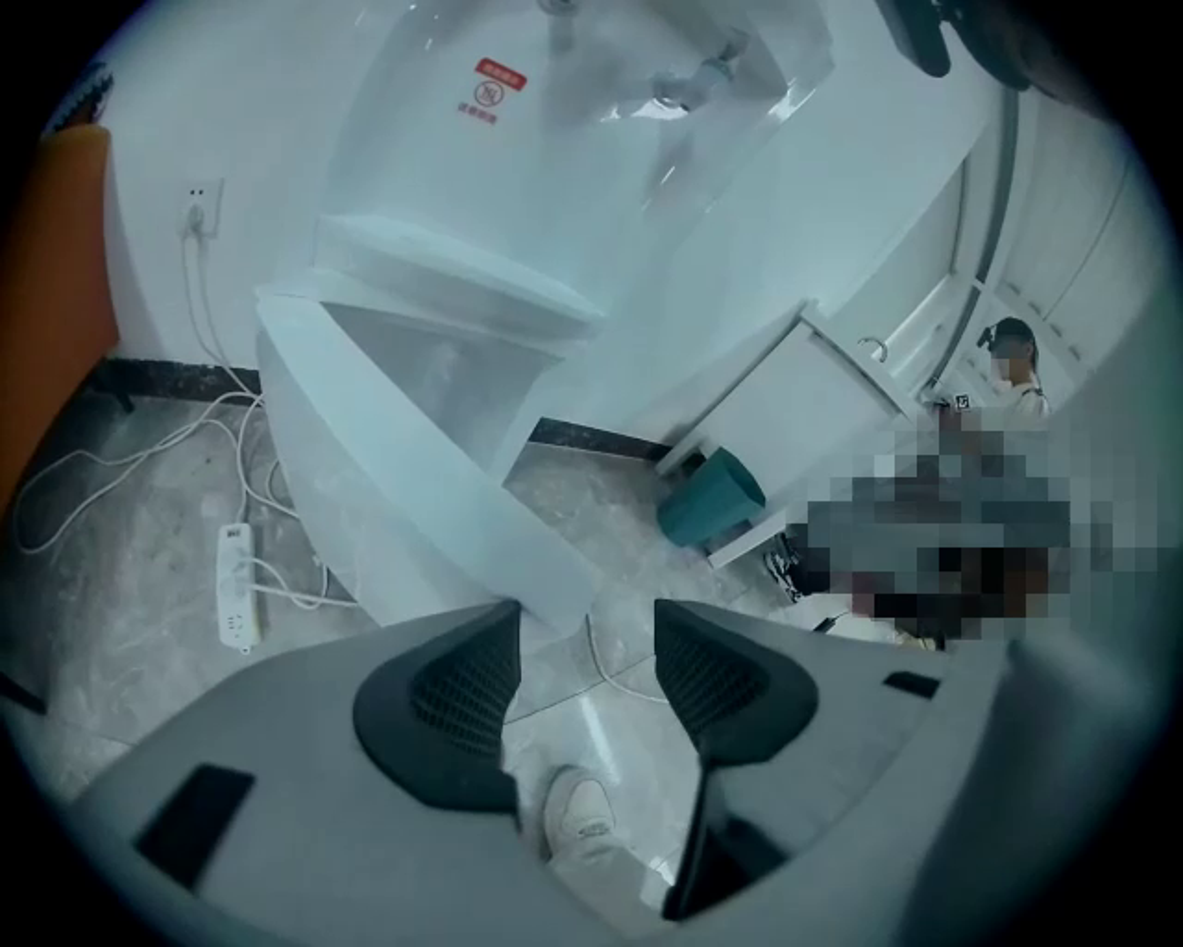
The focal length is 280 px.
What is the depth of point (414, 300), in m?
0.154
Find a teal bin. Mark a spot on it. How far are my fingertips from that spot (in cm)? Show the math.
Where the fingertips would meet: pixel (607, 596), depth: about 11.0 cm
Teal bin: pixel (721, 494), depth: about 71.8 cm
Ahead = object depth - fingertip depth = 71.8 - 11.0 = 60.8 cm
Right of the fingertips: about 35.6 cm
Down from the fingertips: about 1.8 cm
Distance = sqrt(ahead^2 + right^2 + down^2) = sqrt(60.8^2 + 35.6^2 + 1.8^2) = 70.5 cm
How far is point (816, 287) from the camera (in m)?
0.629
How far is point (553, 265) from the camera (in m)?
0.212
